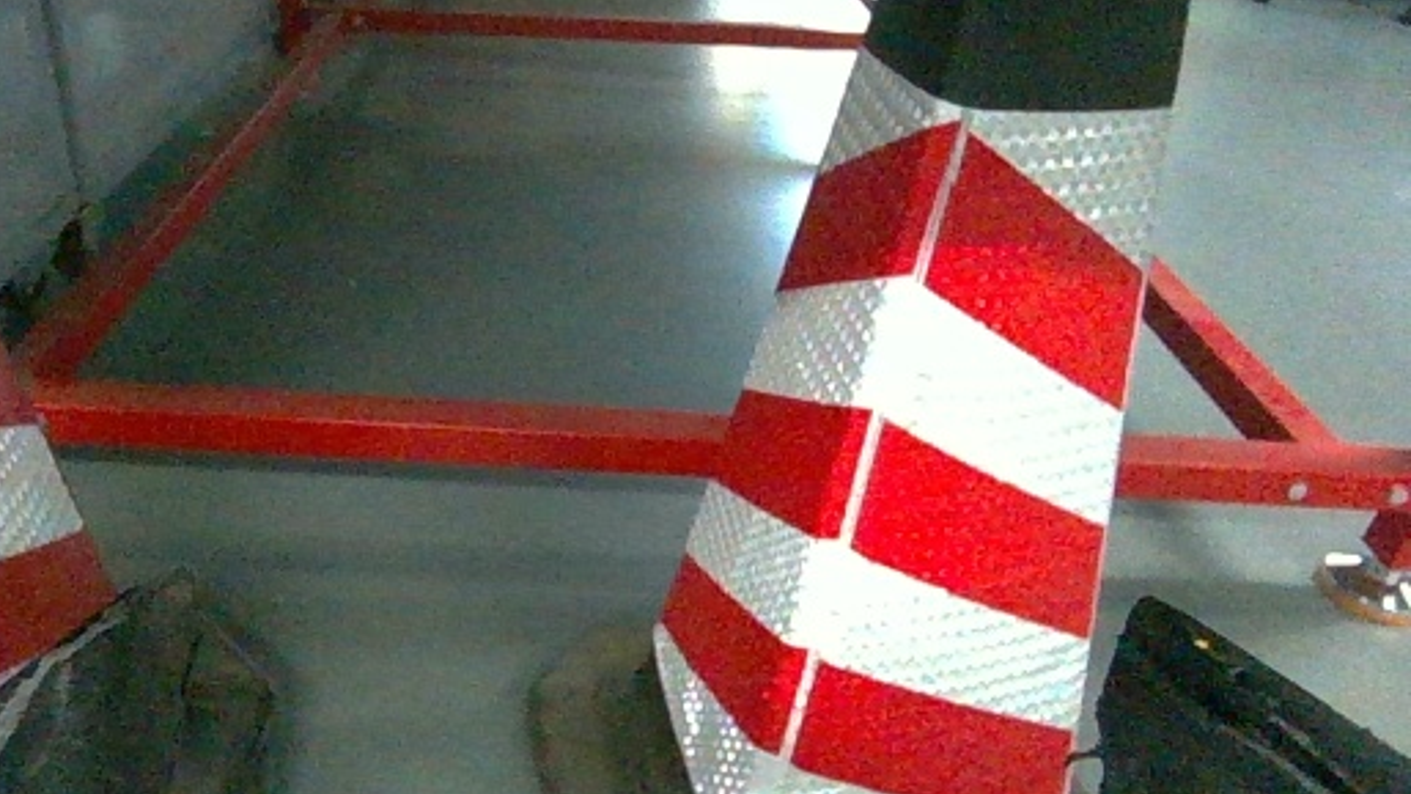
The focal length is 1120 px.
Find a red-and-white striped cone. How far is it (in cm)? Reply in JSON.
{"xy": [871, 638], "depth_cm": 53.1}
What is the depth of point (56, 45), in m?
1.218
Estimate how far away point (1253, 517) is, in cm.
104.0
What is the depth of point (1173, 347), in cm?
110.0
